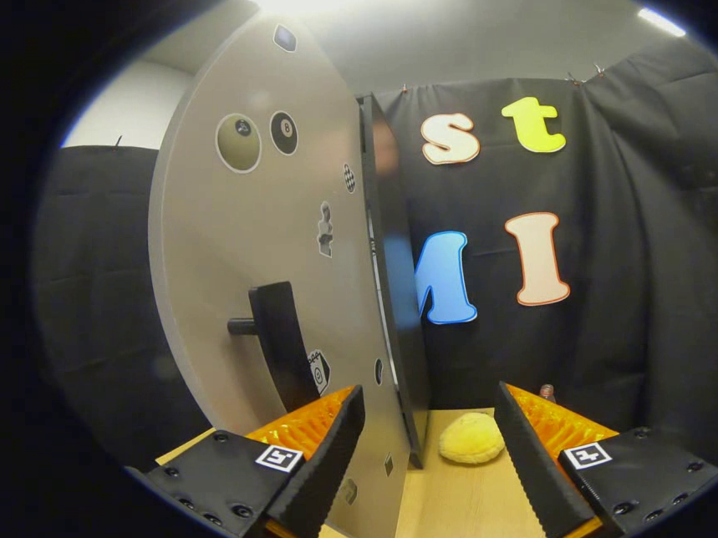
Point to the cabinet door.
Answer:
(267, 246)

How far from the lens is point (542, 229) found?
26.23 inches

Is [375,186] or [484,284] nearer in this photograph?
[375,186]

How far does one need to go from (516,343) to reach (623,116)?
1.03 metres

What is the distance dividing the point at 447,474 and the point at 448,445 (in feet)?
0.31

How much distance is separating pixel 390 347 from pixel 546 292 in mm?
542

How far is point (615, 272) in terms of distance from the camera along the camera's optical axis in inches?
21.13

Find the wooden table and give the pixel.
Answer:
[460, 514]

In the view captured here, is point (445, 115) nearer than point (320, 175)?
No

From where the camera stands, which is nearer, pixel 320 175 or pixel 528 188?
pixel 320 175

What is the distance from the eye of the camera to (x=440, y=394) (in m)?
0.80

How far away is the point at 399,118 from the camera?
849 mm

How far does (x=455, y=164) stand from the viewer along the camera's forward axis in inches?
30.40

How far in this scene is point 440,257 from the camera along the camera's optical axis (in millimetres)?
785

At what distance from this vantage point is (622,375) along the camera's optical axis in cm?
49.1

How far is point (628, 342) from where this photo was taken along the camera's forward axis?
494 mm

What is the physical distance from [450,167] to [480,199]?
0.517 feet

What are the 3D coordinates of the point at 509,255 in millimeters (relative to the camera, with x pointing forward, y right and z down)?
(713, 443, -50)

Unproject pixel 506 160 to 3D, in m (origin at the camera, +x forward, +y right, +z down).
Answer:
(0.707, 0.446, -0.413)
